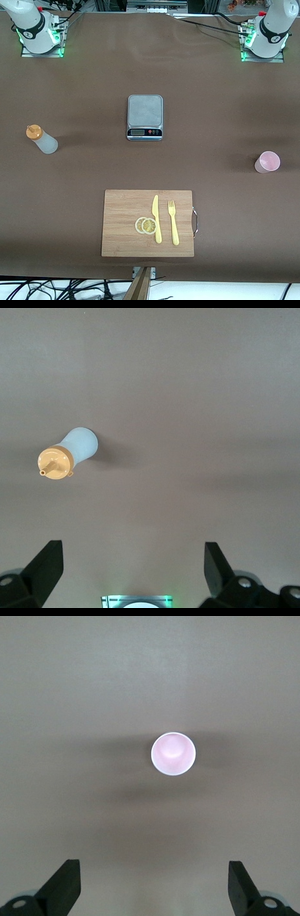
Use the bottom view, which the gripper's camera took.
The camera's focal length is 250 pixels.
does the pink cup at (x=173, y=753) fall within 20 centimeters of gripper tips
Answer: nope
